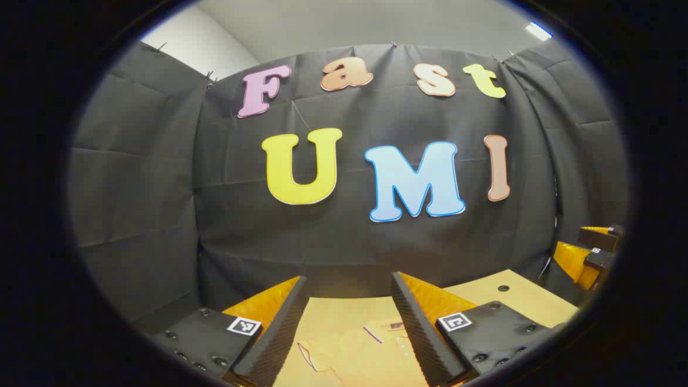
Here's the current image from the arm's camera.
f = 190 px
Point 426,268 has a depth from the camera of 68 cm.
From the viewpoint of this photo, point 265,300 is 10 cm away.
The z-distance from the camera to point 468,199 is 68 cm.
The front-to-back separation from point 406,177 back to point 293,136 is 12 cm.
The estimated distance from point 293,136 to point 251,128 is 29 cm.
The camera is separated from point 379,177 by 76 cm.
